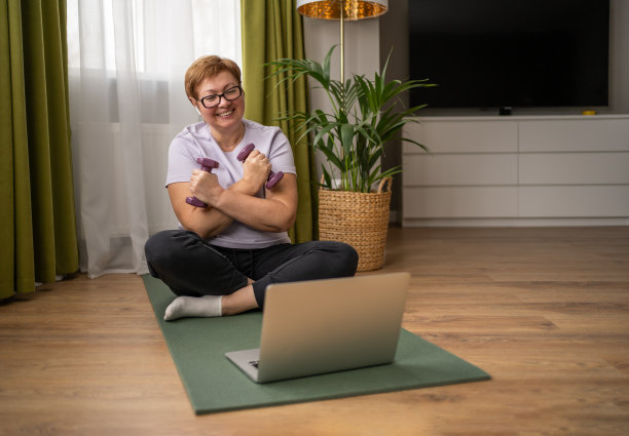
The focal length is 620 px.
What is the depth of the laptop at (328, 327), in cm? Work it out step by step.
Edges: (226, 352), (400, 334)
Real size ≈ 36.0 cm
Size in the image = sqrt((400 - 226)^2 + (352 - 334)^2) = 175 px
Depth = focal length * real size / size in the image = 620 * 36.0 / 175 = 127.5 cm
